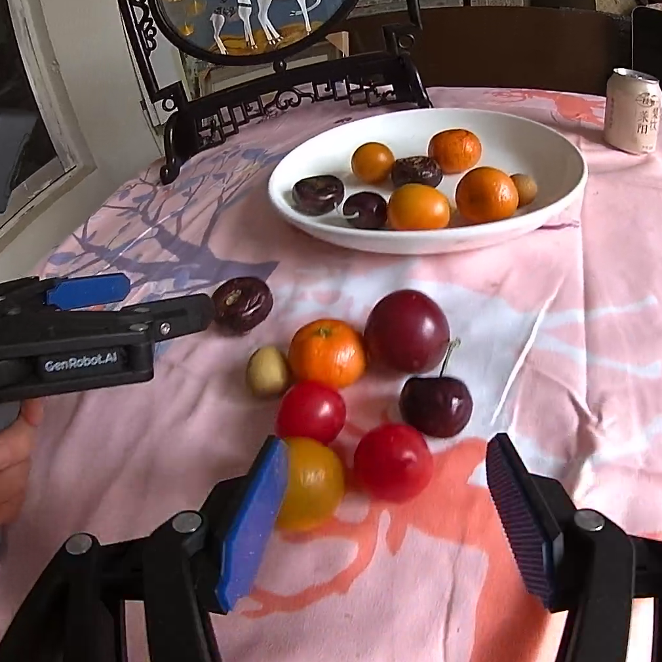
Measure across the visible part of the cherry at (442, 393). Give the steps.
Physical size ≈ 2.5 cm
Edges: (428, 377), (468, 422)
Apparent size = √((468 - 428)² + (422 - 377)²) = 60 px
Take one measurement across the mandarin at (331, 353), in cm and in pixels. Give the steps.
Physical size ≈ 3.7 cm
Edges: (290, 345), (366, 360)
Apparent size = √((366 - 290)² + (360 - 345)²) = 77 px
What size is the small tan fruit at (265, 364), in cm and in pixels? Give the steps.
Physical size ≈ 2.5 cm
Edges: (263, 346), (271, 396)
Apparent size = √((271 - 263)² + (396 - 346)²) = 51 px
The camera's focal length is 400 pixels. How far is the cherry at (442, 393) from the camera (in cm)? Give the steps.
Distance from the camera = focal length · physical size / apparent size = 400 · 2.5 / 60 = 16.7 cm
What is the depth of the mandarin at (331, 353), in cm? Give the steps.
Distance from the camera = focal length · physical size / apparent size = 400 · 3.7 / 77 = 19.2 cm
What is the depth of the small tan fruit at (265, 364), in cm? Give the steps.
Distance from the camera = focal length · physical size / apparent size = 400 · 2.5 / 51 = 19.6 cm
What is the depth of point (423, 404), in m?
0.161
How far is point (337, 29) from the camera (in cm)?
100.3
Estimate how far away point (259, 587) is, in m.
0.133
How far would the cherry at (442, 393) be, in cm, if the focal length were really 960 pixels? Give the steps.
Distance from the camera = focal length · physical size / apparent size = 960 · 2.5 / 60 = 40.0 cm
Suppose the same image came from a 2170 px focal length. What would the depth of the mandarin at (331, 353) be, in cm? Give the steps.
Distance from the camera = focal length · physical size / apparent size = 2170 · 3.7 / 77 = 104.3 cm
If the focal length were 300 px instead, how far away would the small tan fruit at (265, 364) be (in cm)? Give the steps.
Distance from the camera = focal length · physical size / apparent size = 300 · 2.5 / 51 = 14.7 cm
